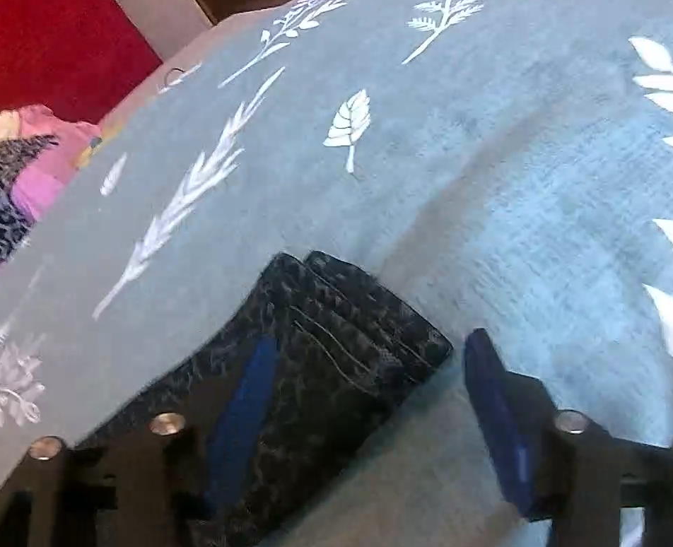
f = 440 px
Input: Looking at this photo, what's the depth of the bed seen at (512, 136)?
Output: ~21.5 centimetres
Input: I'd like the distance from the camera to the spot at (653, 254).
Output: ~13.0 centimetres
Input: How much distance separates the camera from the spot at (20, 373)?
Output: ~41.6 centimetres
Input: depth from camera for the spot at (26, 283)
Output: ~55.3 centimetres
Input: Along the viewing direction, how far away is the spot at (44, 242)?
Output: ~58.0 centimetres
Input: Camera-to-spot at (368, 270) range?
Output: ~22.3 centimetres
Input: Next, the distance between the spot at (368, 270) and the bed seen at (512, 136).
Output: ~10.7 centimetres
